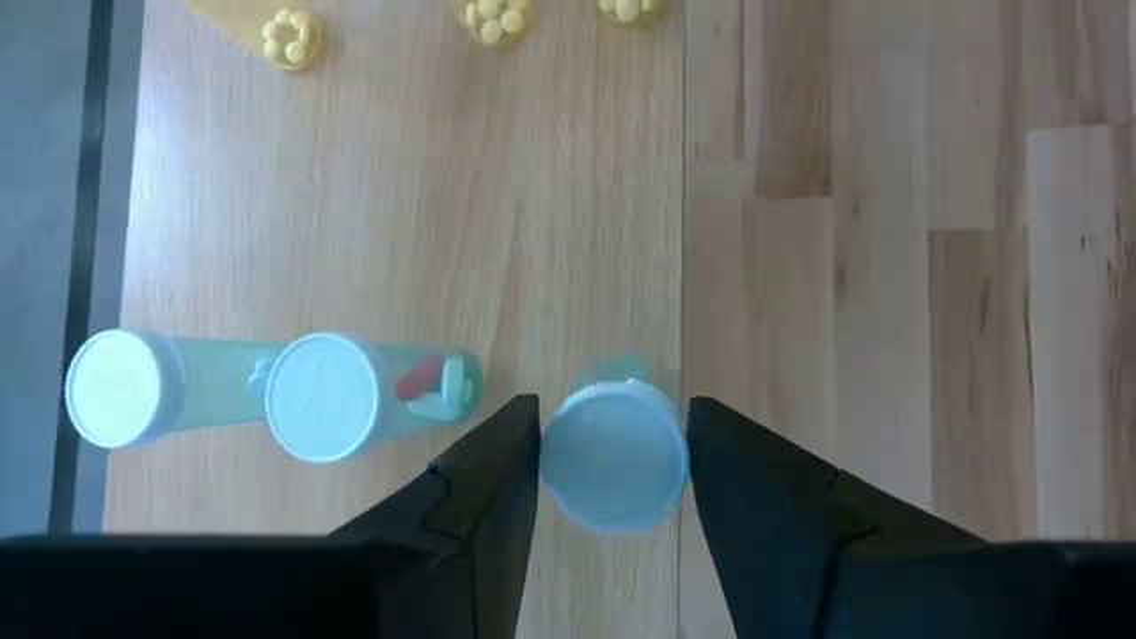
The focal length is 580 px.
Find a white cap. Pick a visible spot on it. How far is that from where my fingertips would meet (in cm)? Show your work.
Where the fingertips would meet: at (625, 425), depth ≈ 11.0 cm
White cap: at (125, 387), depth ≈ 12.6 cm
Forward = object depth - fingertip depth = 12.6 - 11.0 = 1.6 cm
Right of the fingertips ≈ -10.9 cm
Down from the fingertips ≈ -0.5 cm
Distance = √(forward² + right² + down²) = √(1.6² + (-10.9)² + (-0.5)²) = 11.0 cm
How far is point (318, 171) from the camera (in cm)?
18.9
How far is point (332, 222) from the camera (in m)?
0.187
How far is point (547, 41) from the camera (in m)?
0.175
